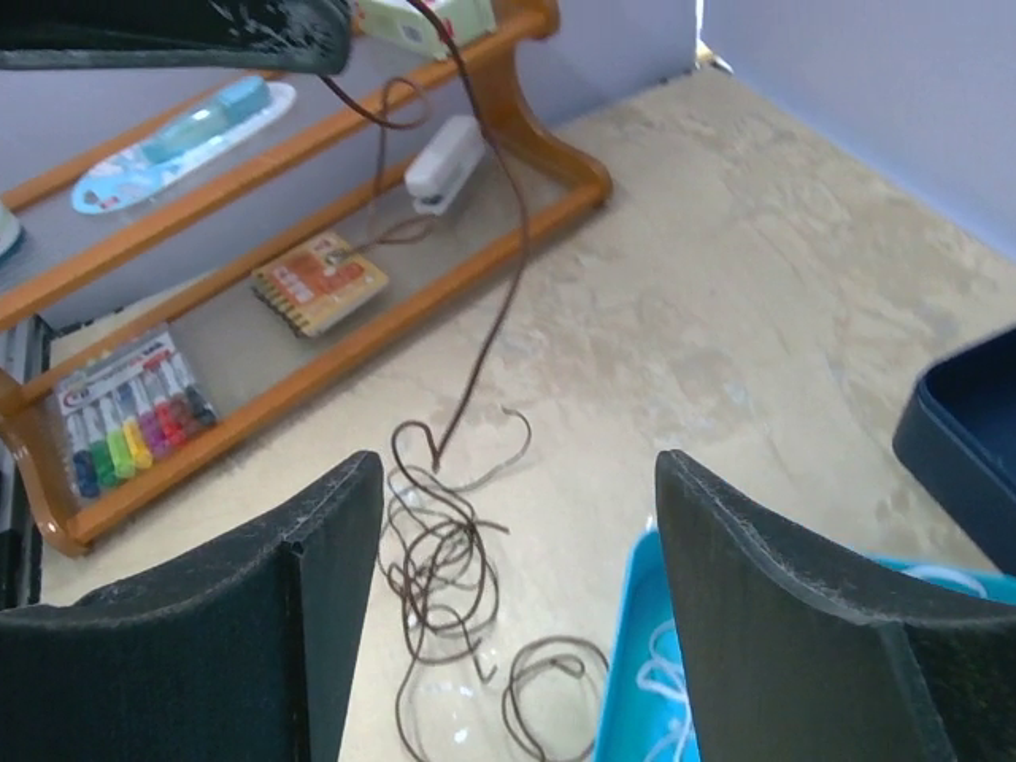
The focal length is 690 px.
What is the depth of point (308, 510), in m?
0.106
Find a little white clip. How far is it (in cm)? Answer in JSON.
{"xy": [438, 173], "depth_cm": 58.8}
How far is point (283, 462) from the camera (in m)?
0.489
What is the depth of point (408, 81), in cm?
46.9
